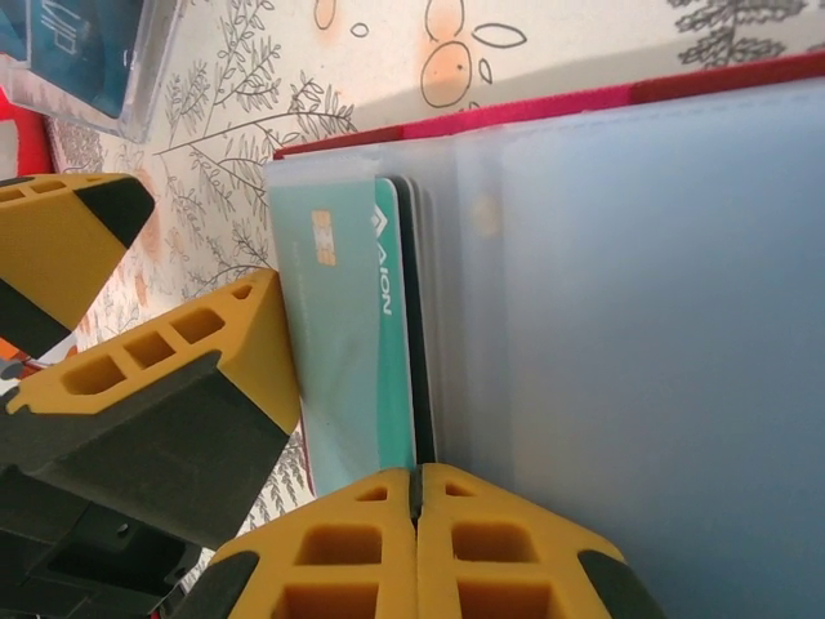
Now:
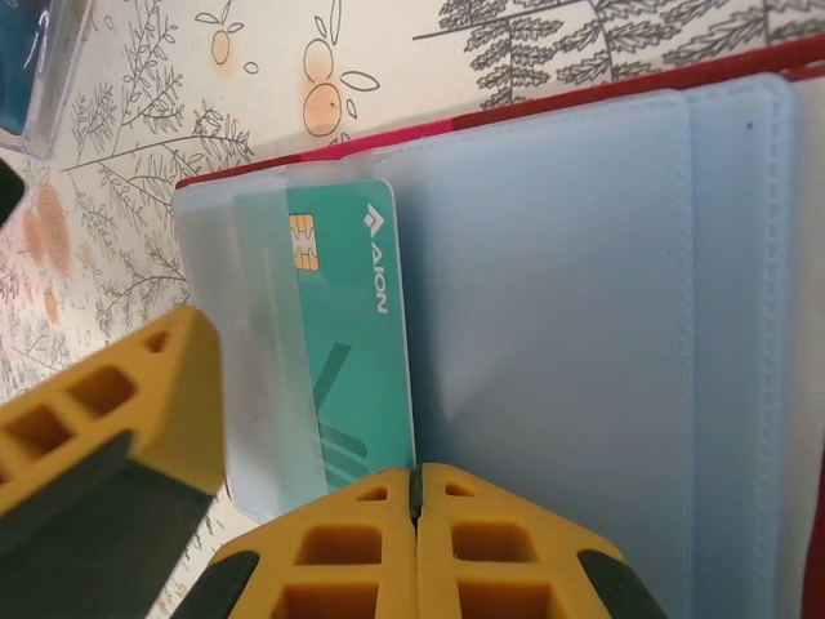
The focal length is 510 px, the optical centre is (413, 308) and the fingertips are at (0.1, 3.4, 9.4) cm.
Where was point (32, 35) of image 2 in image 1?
[132, 14]
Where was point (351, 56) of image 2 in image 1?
[489, 4]
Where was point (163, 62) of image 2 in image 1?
[260, 33]
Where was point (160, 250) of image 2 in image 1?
[248, 238]
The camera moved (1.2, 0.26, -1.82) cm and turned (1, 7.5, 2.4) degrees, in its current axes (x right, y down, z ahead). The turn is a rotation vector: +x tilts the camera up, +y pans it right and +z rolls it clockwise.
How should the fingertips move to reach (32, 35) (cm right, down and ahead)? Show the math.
Match in image 1: (132, 14)
Lens distortion: small, but the parallax is too slight for a reliable depth
Depth ≈ 18.3 cm
Right of the camera ≈ -13.8 cm
Down from the camera ≈ -9.9 cm
Offset = (right, down, depth) − fingertips = (-13.8, -9.9, 18.3) − (0.1, 3.4, 9.4) = (-13.9, -13.3, 8.9) cm
Is that point where the fingertips would close? no
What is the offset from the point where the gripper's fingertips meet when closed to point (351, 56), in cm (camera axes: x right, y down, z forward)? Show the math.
Match in image 1: (489, 4)
Lens distortion: small
Corrected for the turn = (489, 4) rotated by (-1, -7.5, -2.4) degrees = (409, 17)
Disparity in x = 409 − 351 = 58 px
Pixels from centre = 409 − 413 = -4 px
Depth = (focal length × move right − pixels from centre × move ahead) / disparity = (510 × 1.2 − (-4) × (-1.82)) / 58 = (612 − 7.28) / 58 = 604.72 / 58 = 10.4 cm
Right of the camera = (x − centre x) × depth / focal length = (351 − 413) × 10.4 / 510 = -1.3 cm
Down from the camera = (y − centre y) × depth / focal length = (56 − 308) × 10.4 / 510 = -5.1 cm
Offset = (right, down, depth) − fingertips = (-1.3, -5.1, 10.4) − (0.1, 3.4, 9.4) = (-1.4, -8.5, 1.0) cm
Is that point where the fingertips would close? no
